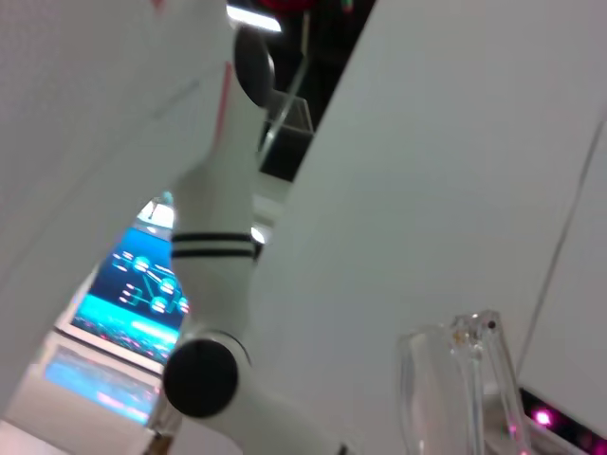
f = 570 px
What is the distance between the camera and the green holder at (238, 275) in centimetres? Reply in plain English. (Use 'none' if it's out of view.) none
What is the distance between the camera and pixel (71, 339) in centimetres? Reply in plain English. The range from the camera to pixel (71, 339) is 512.5cm.
